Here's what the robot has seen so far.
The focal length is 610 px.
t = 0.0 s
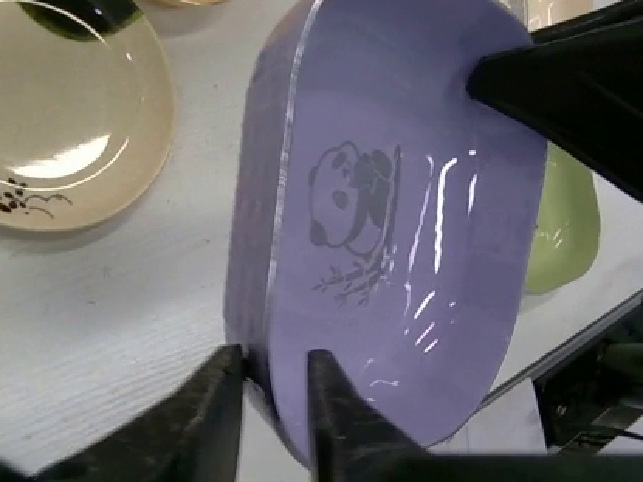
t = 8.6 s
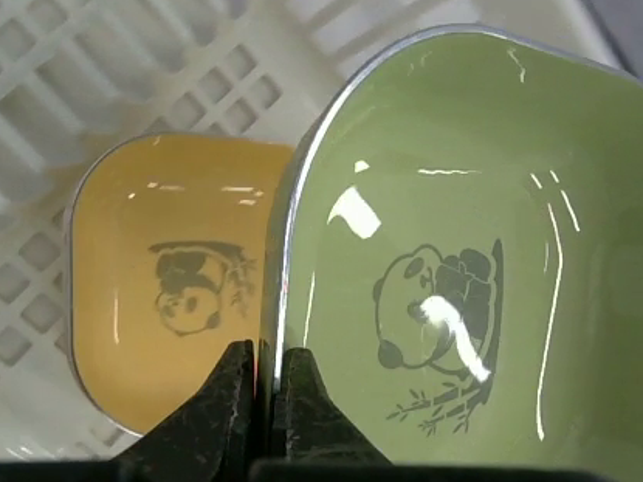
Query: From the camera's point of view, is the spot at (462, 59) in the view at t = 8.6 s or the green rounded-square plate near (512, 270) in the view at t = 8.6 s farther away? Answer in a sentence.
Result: The green rounded-square plate near (512, 270) in the view at t = 8.6 s is further.
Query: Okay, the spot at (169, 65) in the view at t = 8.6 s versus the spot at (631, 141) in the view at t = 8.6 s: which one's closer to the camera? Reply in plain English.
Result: The spot at (631, 141) in the view at t = 8.6 s, I think.
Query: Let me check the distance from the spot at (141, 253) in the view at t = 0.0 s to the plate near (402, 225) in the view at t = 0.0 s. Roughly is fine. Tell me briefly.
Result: About 19 centimeters apart.
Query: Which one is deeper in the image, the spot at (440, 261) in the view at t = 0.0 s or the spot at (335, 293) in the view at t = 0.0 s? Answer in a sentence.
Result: The spot at (440, 261) in the view at t = 0.0 s is further.
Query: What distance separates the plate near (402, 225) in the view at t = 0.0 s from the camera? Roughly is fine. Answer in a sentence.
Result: That's 23 centimeters.
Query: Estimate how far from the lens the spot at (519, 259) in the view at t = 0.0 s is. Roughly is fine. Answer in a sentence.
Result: The camera is 24 centimeters from the spot at (519, 259) in the view at t = 0.0 s.
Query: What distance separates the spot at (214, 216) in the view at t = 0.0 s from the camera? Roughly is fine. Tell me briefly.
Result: Somewhere near 39 centimeters.
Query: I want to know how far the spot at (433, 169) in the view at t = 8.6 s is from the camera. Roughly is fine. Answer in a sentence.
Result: I'd estimate 19 centimeters.
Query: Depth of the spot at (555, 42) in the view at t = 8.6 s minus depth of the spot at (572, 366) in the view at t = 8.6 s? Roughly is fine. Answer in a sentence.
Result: It's 6 centimeters farther away.
